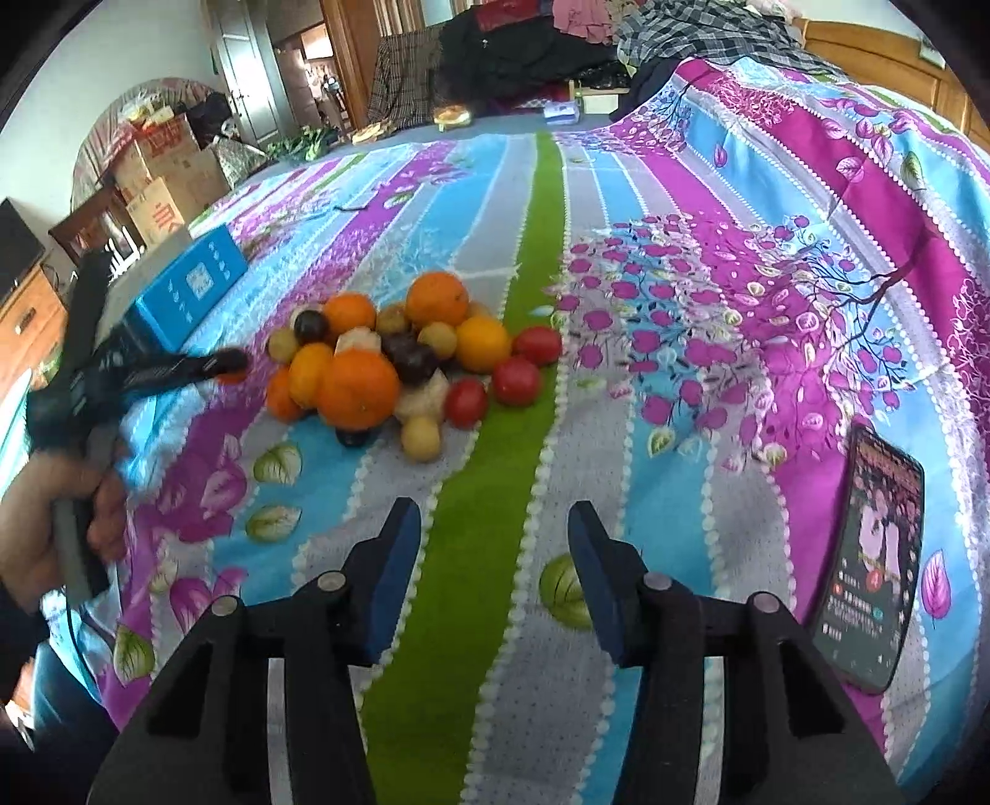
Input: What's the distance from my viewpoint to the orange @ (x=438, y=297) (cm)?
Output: 23.1 cm.
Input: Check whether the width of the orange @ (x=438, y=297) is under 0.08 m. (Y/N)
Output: Y.
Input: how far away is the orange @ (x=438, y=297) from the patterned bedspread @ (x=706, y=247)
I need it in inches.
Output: 11.1 in.
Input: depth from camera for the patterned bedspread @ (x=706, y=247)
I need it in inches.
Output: 12.5 in.
